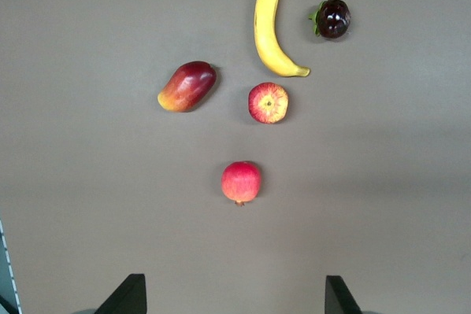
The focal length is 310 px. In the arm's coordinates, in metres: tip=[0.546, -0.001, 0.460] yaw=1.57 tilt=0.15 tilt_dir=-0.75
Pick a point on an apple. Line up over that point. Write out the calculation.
Apple: pixel (268, 97)
Where the gripper would land: (273, 160)
Gap right in the picture: about -0.004 m
Gap up in the picture: about 0.120 m
Picture right, in the arm's axes = (cos(yaw), sin(yaw)) = (cos(1.57), sin(1.57)) = (0.001, 1.000)
Picture up, in the arm's axes = (-sin(yaw), cos(yaw)) = (-1.000, 0.001)
Move = gap right * picture right + gap up * picture up = -0.004 * (0.001, 1.000) + 0.120 * (-1.000, 0.001) = (-0.120, -0.004) m
Target = tip + move = (0.546, -0.001) + (-0.120, -0.004) = (0.426, -0.005) m
Distance to move = sqrt((-0.120)^2 + (-0.004)^2) = 0.120 m
Lined up to begin with (within 0.02 m)? 0.120 >= 0.02, so no
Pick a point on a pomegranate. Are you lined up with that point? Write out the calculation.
Pomegranate: pixel (240, 182)
Where the gripper would land: (273, 160)
Gap right in the picture: about -0.058 m
Gap up in the picture: about -0.030 m
Picture right, in the arm's axes = (cos(yaw), sin(yaw)) = (cos(1.57), sin(1.57)) = (0.001, 1.000)
Picture up, in the arm's axes = (-sin(yaw), cos(yaw)) = (-1.000, 0.001)
Move = gap right * picture right + gap up * picture up = -0.058 * (0.001, 1.000) + (-0.030) * (-1.000, 0.001) = (0.030, -0.058) m
Target = tip + move = (0.546, -0.001) + (0.030, -0.058) = (0.576, -0.059) m
Distance to move = sqrt(0.030^2 + (-0.058)^2) = 0.065 m
Lined up (within 0.02 m)? 0.065 >= 0.02, so no
